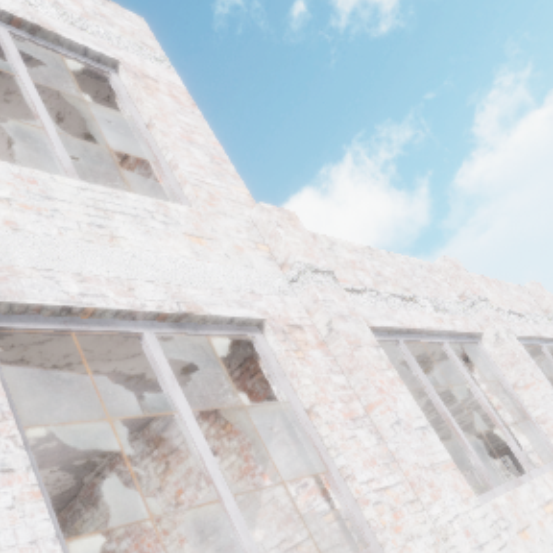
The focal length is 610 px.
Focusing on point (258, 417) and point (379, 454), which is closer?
point (379, 454)

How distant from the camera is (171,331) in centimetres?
462

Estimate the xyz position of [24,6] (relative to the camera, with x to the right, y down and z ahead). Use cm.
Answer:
(-246, -253, 638)

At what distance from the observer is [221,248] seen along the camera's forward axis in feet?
18.9

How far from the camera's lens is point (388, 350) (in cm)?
896

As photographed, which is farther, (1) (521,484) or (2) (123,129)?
(2) (123,129)

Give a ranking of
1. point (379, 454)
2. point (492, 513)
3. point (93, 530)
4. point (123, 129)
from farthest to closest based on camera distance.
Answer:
point (123, 129)
point (93, 530)
point (492, 513)
point (379, 454)

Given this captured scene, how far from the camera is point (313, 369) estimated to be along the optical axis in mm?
5395

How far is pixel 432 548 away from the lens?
187 inches

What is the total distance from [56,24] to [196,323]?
3699 millimetres

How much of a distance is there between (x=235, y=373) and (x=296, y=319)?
89cm

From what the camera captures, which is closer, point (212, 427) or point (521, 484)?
point (212, 427)

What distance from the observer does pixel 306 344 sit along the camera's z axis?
5.61 metres

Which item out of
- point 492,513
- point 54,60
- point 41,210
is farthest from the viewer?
point 54,60

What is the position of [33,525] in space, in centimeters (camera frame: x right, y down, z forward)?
(-115, 118, 271)

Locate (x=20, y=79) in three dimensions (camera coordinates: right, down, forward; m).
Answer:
(-2.27, -1.67, 5.70)

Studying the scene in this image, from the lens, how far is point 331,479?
4718 mm

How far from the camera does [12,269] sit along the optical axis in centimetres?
380

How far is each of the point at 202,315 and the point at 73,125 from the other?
13.3ft

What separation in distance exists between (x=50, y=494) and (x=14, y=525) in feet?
16.6

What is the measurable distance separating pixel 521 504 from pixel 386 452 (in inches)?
86.1

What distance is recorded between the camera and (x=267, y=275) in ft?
19.7

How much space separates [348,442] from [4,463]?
2.91 metres
